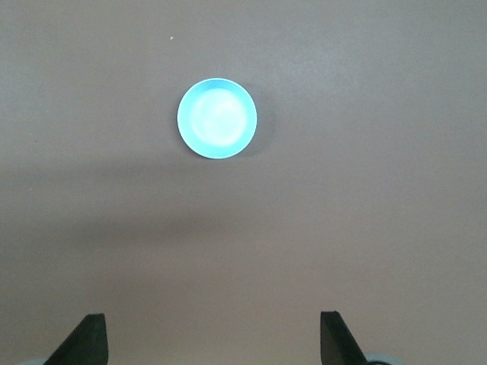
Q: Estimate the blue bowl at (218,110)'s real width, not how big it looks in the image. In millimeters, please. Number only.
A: 120
